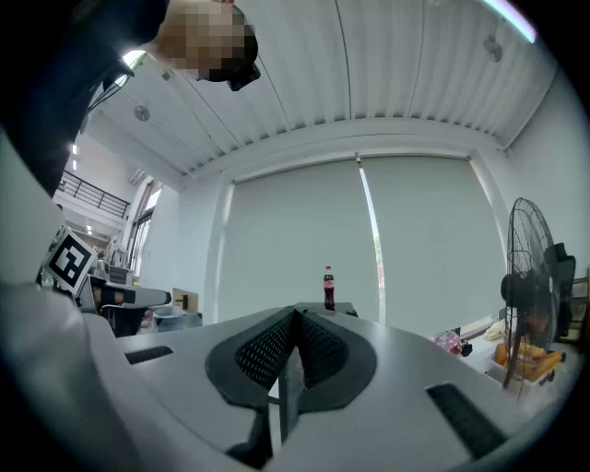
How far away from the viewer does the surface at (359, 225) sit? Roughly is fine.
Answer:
around 1.20 meters
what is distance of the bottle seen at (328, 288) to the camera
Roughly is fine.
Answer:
around 0.73 meters
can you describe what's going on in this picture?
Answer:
it's a fisheye view of a bright room with a ribbed white ceiling and big pale blinds, seen from just behind a gripper with dark textured fingers. a dark soda bottle with a red label stands straight ahead, and a black fan is off to the right. someone in dark clothes with a blurred face leans in at the top left.
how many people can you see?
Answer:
just one person is visible.
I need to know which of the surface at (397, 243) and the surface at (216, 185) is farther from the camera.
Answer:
the surface at (216, 185)
